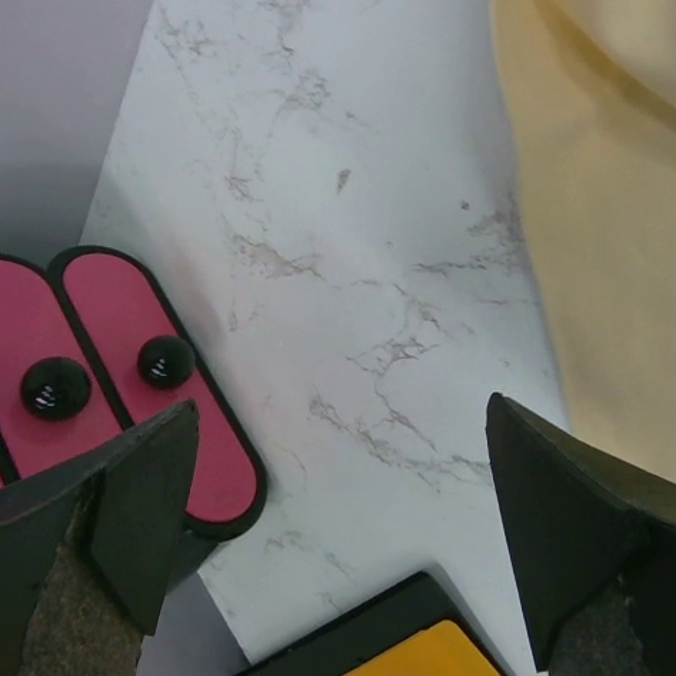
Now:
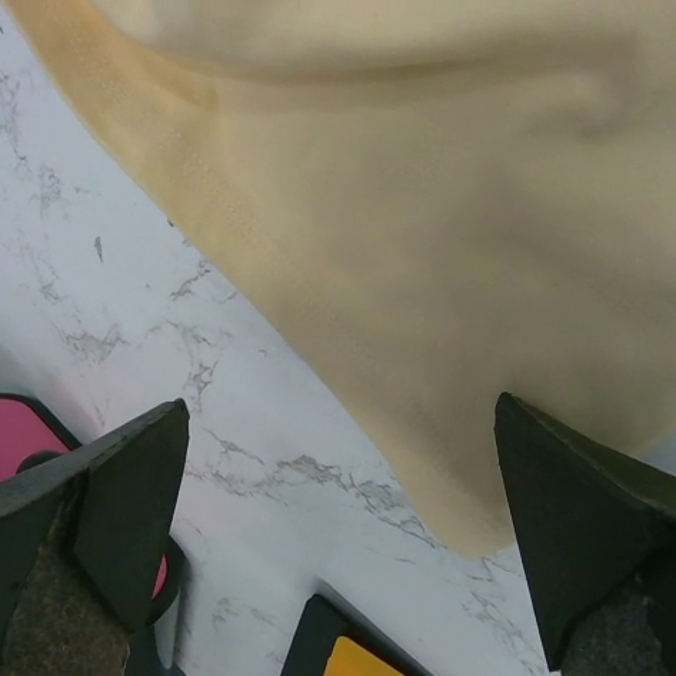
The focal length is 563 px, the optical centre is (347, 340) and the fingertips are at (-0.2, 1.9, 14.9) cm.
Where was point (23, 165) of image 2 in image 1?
[283, 56]
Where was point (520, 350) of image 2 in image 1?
out of view
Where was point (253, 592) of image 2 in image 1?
[339, 540]
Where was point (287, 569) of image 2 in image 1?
[401, 539]
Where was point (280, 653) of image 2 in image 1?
[340, 599]
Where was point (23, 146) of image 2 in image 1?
[296, 39]
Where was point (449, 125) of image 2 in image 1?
out of view
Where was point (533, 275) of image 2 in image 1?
out of view
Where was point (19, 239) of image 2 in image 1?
[226, 119]
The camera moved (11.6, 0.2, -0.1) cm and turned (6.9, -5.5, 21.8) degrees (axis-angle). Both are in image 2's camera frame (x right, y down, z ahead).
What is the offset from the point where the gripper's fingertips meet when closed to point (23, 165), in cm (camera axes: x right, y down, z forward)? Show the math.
Same point in image 1: (283, 56)
Lens distortion: small
With the camera's turn undone = (283, 56) rotated by (-6.9, 5.5, -21.8) degrees = (256, 169)
Disparity in x = 256 - 23 = 233 px
Pixels from centre = 256 - 347 = -91 px
Depth = (focal length * move right - pixels from centre * move ahead) / disparity = (563 * 11.6 - (-91) * (-0.1)) / 233 = (6530.8 - 9.1) / 233 = 6521.7 / 233 = 28.0 cm
Right of the camera: about -16.3 cm
Down from the camera: about -8.9 cm
From the fingertips = (right, down, depth) - fingertips = (-16.3, -8.9, 28.0) - (-0.2, 1.9, 14.9) = (-16.1, -10.8, 13.1) cm
Would closing now pinch that exact spot? no
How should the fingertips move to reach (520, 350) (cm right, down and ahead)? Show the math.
Same point in image 1: out of view, so can't triangulate
Depth: about 14.4 cm
Right of the camera = (x - centre x) * depth / focal length = (520 - 347) * 14.4 / 563 = 4.4 cm
Down from the camera = (y - centre y) * depth / focal length = (350 - 340) * 14.4 / 563 = 0.3 cm
From the fingertips = (right, down, depth) - fingertips = (4.4, 0.3, 14.4) - (-0.2, 1.9, 14.9) = (4.6, -1.6, -0.5) cm
Would closing now pinch that exact spot? maybe
